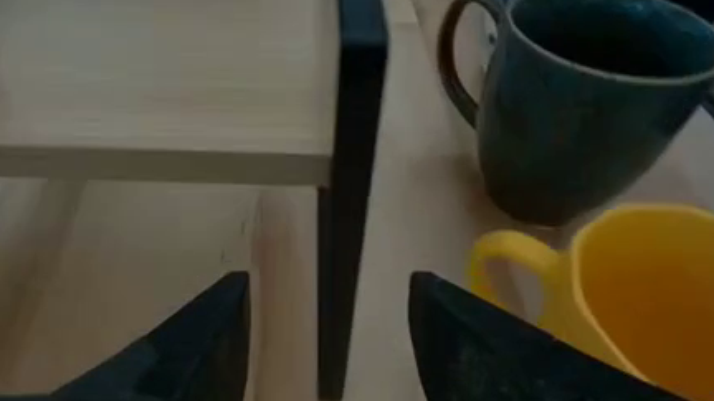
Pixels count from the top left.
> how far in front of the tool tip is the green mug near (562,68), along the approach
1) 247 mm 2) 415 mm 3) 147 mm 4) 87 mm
3
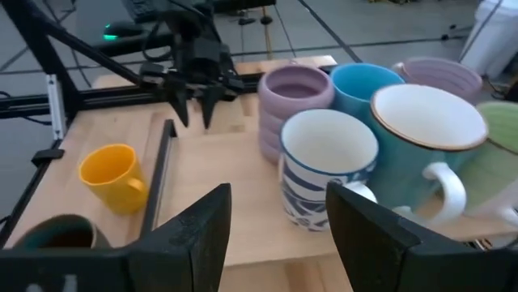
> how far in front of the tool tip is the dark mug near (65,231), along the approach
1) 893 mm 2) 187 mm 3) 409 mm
2
